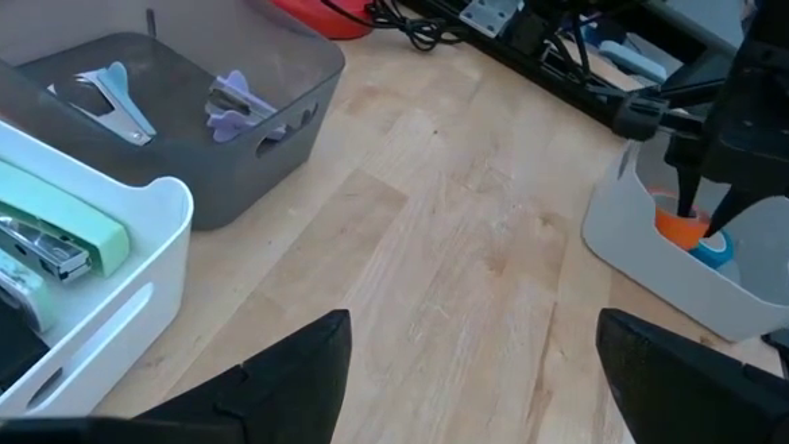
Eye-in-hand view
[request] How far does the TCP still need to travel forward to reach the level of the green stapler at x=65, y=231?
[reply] Approx. 10.2 centimeters.
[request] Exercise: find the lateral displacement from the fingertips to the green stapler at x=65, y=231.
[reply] About 18.8 centimeters to the left, I think.
